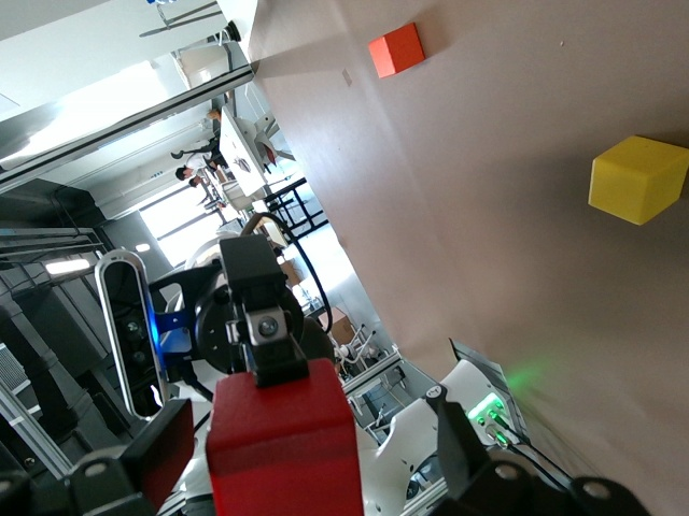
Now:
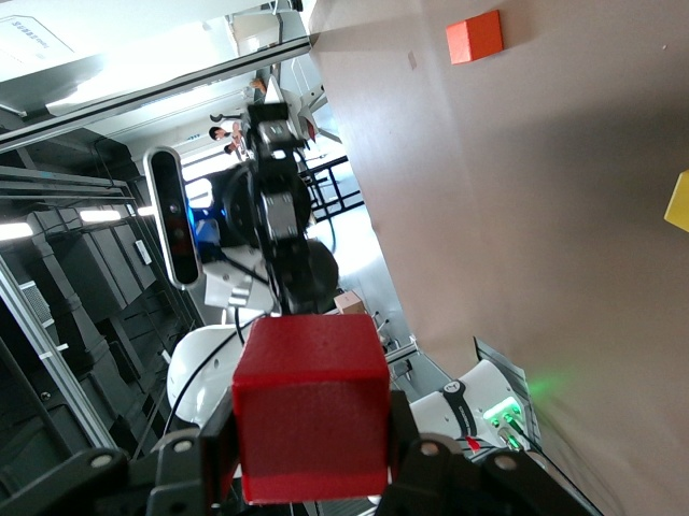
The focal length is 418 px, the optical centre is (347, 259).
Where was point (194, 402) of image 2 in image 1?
hidden
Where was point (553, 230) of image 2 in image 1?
[500, 225]
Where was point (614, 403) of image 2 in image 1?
[584, 386]
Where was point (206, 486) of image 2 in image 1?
on the gripper
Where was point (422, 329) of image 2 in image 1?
[402, 337]
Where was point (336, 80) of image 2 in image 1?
[282, 103]
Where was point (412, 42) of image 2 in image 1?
[344, 60]
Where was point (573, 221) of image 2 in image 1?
[516, 215]
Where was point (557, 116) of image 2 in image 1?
[483, 117]
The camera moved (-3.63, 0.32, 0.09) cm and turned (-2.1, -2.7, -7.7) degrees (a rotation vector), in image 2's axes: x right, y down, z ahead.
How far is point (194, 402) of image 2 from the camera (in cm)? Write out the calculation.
Same point in image 1: hidden, so can't triangulate
Estimated depth: about 53.0 cm
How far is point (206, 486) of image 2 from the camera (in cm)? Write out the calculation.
Same point in image 1: it moves with the camera, so can't triangulate
Estimated depth: about 9.7 cm
